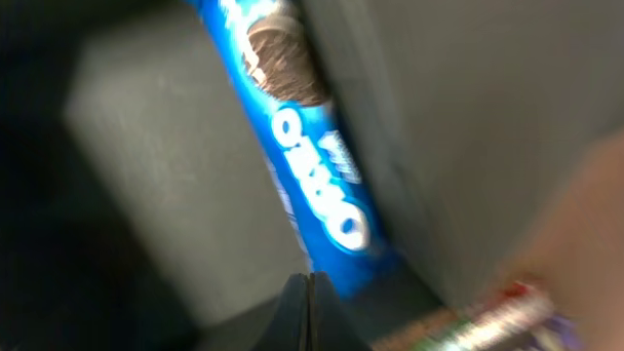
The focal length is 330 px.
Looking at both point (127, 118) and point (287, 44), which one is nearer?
point (287, 44)

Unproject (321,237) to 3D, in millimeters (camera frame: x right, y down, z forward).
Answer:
(5, 33, 180)

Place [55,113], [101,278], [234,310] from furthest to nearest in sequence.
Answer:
[234,310] > [101,278] > [55,113]

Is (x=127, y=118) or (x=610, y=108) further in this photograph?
(x=610, y=108)

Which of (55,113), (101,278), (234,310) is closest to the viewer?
(55,113)

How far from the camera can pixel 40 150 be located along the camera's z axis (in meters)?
0.180

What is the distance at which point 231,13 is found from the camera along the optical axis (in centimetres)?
13.9

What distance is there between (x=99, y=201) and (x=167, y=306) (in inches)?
3.20

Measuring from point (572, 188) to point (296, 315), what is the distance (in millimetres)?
265

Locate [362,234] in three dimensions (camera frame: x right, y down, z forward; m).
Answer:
(0.028, 0.033, 0.186)

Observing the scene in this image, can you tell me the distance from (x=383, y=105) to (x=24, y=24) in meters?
0.152

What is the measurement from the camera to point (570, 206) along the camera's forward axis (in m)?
0.251

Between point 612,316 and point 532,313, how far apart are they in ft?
0.359

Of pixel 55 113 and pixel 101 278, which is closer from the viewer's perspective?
pixel 55 113

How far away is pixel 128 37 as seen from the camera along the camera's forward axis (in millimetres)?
172

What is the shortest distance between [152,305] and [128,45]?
0.525 ft

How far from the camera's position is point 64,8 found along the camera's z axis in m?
0.137

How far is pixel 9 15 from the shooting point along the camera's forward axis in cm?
12.4

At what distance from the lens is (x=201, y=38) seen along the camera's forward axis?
179 millimetres

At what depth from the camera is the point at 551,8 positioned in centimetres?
18.9

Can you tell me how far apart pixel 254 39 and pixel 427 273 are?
0.141 m

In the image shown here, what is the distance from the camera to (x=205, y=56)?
0.182 meters

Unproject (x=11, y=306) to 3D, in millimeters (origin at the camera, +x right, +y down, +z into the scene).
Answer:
(-131, 57, 141)
